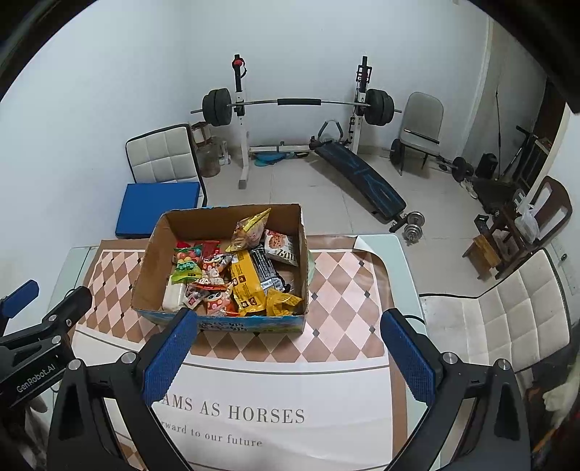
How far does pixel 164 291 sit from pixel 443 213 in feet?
6.246

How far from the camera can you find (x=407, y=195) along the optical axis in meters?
1.622

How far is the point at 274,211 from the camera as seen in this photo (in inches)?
18.22

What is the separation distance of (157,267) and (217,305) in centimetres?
17.2

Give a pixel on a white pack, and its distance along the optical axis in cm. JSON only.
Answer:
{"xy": [173, 296], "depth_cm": 40.9}

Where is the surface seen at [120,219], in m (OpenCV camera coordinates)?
(-0.784, -0.110, 0.816)

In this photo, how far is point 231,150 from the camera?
76.22 inches

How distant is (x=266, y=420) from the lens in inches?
11.56

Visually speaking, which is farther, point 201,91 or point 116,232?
point 201,91

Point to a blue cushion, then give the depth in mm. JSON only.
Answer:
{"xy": [158, 208], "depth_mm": 881}

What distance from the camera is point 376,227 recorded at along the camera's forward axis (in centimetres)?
144.3

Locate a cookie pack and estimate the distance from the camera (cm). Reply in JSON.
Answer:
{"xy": [281, 248], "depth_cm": 47.2}

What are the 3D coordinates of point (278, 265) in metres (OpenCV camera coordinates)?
(-0.025, 0.048, 0.484)

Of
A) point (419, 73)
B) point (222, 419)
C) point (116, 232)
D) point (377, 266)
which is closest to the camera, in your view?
point (222, 419)

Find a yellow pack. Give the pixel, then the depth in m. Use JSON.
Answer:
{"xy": [246, 284], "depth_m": 0.426}

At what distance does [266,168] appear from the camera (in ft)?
6.084

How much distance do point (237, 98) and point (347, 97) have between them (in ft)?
2.894

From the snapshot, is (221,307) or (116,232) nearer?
(221,307)

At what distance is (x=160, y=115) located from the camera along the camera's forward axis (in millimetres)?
1052

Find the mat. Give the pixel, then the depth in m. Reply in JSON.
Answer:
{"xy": [344, 290], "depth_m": 0.452}

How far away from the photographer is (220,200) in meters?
1.626

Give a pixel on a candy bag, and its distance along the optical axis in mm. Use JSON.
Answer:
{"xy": [186, 262], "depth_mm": 437}

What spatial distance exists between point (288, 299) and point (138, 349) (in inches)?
13.75
